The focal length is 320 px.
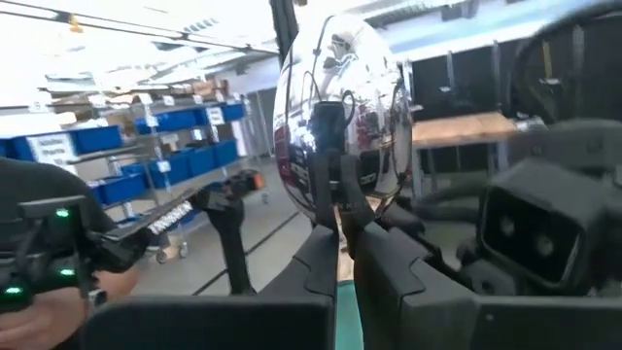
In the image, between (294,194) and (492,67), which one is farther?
(492,67)

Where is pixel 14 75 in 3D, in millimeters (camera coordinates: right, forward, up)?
(-2979, 3119, 1017)

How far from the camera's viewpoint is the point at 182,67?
14.081ft

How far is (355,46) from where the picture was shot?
0.310 feet

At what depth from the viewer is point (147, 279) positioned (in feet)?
10.446

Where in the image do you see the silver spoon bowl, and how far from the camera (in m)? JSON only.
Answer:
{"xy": [340, 117], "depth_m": 0.091}

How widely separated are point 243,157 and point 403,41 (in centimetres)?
290.3

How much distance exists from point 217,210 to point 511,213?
2.111 feet

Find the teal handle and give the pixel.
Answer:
(345, 311)

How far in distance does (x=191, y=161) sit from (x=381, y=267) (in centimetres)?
398.9

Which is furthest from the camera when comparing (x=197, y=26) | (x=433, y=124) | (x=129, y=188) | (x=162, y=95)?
(x=197, y=26)

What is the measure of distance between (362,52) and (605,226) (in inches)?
5.25

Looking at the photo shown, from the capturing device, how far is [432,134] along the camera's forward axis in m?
2.405

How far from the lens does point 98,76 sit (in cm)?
361.0

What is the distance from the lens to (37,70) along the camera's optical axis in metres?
3.280

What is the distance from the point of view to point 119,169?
326.4 centimetres

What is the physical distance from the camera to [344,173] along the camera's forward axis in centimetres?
9.1

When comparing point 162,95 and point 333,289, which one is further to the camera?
point 162,95

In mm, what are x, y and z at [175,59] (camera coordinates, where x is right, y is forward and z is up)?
(-1851, 4225, 1585)
